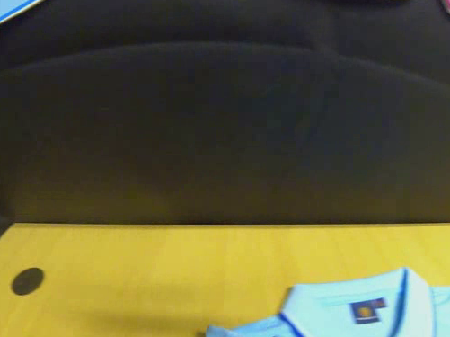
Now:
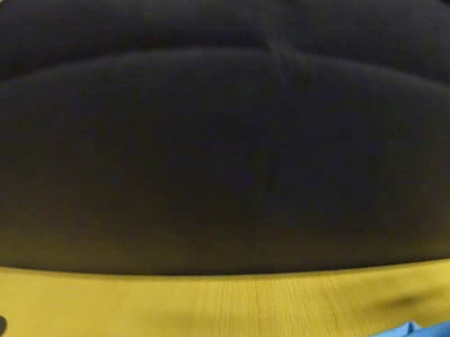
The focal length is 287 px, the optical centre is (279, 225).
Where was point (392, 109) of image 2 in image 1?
[401, 99]
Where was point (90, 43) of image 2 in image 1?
[170, 26]
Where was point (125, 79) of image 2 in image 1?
[199, 59]
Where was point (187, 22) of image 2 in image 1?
[255, 21]
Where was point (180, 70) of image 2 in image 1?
[246, 57]
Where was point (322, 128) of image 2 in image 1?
[347, 110]
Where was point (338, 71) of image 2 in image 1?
[364, 69]
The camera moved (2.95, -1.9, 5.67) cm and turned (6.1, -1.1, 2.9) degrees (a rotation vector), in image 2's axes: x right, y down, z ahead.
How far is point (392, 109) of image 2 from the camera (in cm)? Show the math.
Match in image 1: (401, 99)
Lens distortion: too large to triangulate
Estimated depth ≈ 17.1 cm
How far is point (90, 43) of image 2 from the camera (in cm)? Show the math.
Match in image 1: (170, 26)
Lens distortion: too large to triangulate
Estimated depth ≈ 10.9 cm
